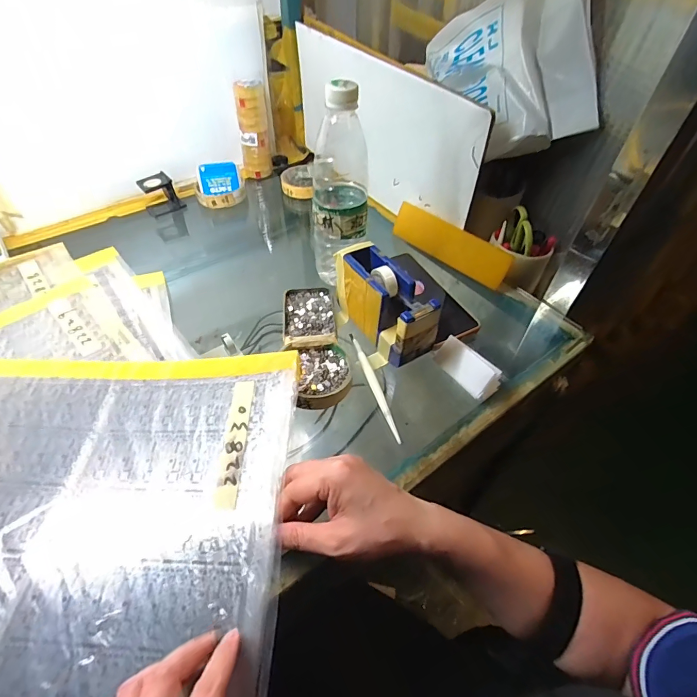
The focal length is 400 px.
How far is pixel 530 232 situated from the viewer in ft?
1.707

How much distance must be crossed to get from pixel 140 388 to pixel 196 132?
653 millimetres

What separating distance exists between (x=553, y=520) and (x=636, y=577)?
0.708 ft

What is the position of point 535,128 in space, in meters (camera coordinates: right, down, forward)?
(0.219, -0.257, 0.466)

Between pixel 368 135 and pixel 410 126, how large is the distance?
95mm

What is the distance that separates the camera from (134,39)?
0.761m

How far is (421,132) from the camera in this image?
54.2 cm

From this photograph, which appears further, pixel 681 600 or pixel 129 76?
pixel 681 600

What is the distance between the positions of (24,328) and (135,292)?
12.5 cm

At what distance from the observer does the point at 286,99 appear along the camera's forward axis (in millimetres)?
757

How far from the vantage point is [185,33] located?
2.516 feet

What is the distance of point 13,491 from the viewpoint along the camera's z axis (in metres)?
0.339

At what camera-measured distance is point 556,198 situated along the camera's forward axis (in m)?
0.547

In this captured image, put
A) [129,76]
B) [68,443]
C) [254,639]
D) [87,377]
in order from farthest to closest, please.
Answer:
[129,76] > [87,377] > [68,443] > [254,639]

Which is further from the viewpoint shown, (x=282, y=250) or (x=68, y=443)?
(x=282, y=250)

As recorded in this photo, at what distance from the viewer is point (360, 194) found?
0.483 meters

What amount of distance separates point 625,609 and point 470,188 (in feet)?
1.492

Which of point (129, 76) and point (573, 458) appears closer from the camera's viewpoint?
point (129, 76)

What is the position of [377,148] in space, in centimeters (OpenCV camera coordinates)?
(4.6, -31.4, 62.7)

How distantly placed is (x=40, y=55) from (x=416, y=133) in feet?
2.369

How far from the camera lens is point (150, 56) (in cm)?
77.3

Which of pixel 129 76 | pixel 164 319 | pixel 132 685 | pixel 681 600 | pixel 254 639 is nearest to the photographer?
pixel 132 685

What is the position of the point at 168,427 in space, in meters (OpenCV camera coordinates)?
(-0.168, 0.073, 0.373)
